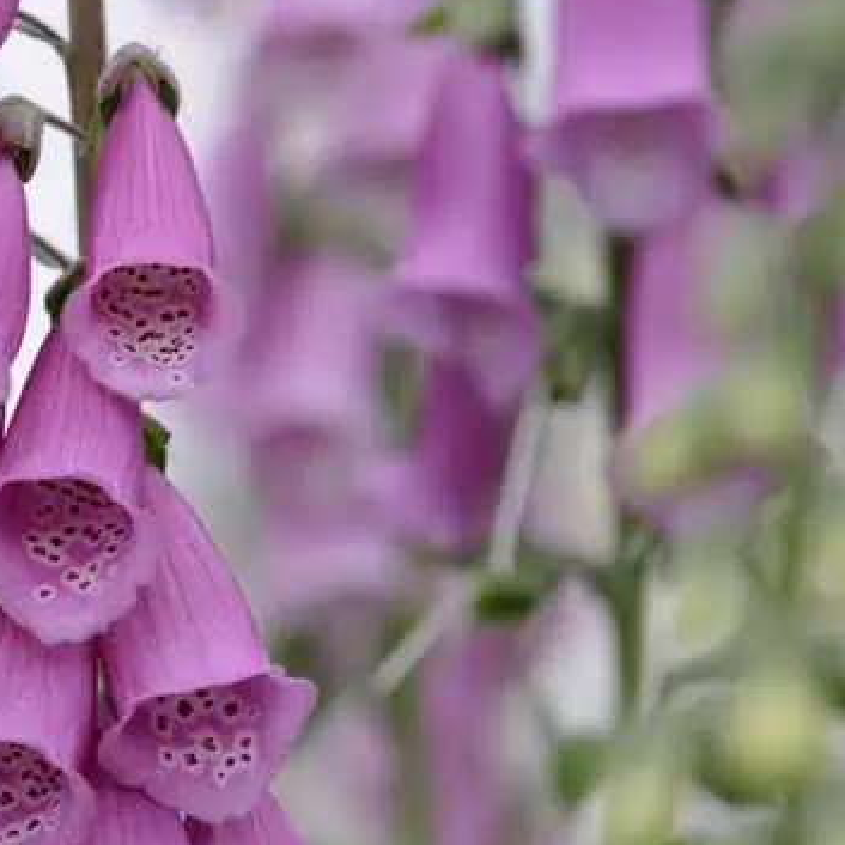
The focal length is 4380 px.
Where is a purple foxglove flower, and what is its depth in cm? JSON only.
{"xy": [472, 233], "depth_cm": 69.6}
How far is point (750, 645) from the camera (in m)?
0.609
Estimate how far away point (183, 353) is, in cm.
50.0
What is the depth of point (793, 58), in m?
0.602
